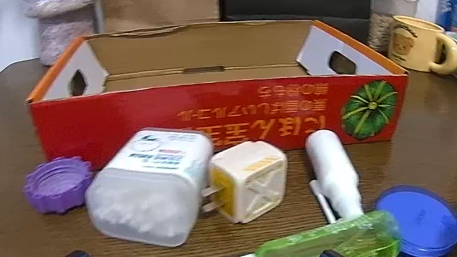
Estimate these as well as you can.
Smaller in real life: the cotton-swab jar or the purple lid @ (58, 184)?
The purple lid
Is a gripper opening of 40 mm too small to fit around the cream plug adapter? True or false?
True
To reach the white bottle @ (333, 172), does the yellow mug need to go left or right, judging by the image?
Left
Identify the direction, left or right, in which the blue lid @ (421, 220) must move to be horizontally centred in the picture.
Left
From the viewpoint of the camera, is the purple lid @ (58, 184) to the right or left of the open red cardboard box @ (217, 115)?
Left
Across the image, toward the blue lid @ (421, 220), which way does the cream plug adapter need to go? Left or right?
Right
The cream plug adapter is fixed in place. Closer to the camera or farther from it: which way does the yellow mug have to go to reach it?
Closer
For the open red cardboard box @ (217, 115), the stationary target, which direction must the green spray bottle @ (303, 253) be moved horizontally in the image?
Left
